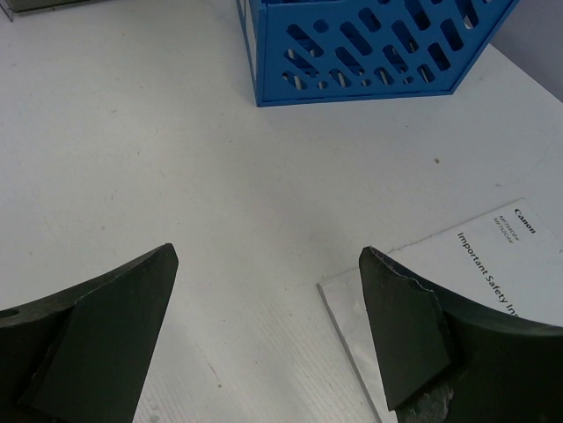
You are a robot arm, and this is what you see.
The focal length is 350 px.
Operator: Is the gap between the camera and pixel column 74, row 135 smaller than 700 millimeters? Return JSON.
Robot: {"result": true}
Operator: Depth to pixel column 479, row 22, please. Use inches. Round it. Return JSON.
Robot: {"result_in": 14}
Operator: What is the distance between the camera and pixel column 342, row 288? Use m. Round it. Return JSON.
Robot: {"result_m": 0.32}
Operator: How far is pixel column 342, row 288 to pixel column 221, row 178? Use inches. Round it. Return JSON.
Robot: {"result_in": 7}
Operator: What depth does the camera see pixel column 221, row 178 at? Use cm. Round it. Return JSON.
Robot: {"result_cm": 37}
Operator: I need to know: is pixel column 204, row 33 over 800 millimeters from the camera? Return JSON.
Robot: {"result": false}
